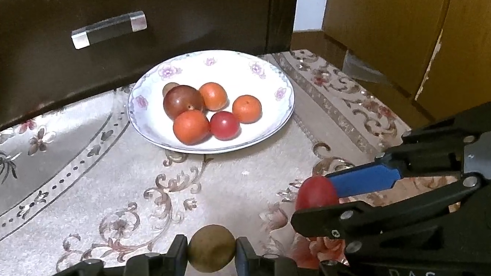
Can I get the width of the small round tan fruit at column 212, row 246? Approximately 2.7 cm.
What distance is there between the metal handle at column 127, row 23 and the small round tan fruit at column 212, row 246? That's roughly 26.6 cm.
